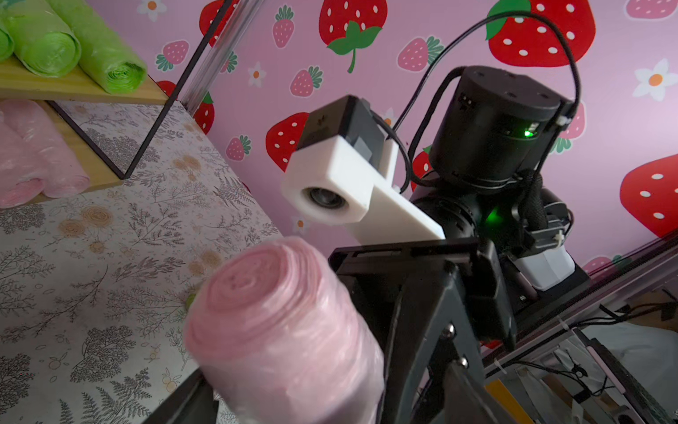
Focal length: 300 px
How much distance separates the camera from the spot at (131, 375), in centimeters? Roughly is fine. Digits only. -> 34
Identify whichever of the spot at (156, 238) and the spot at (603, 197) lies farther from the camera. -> spot at (603, 197)
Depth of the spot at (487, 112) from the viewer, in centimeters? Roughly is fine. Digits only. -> 18
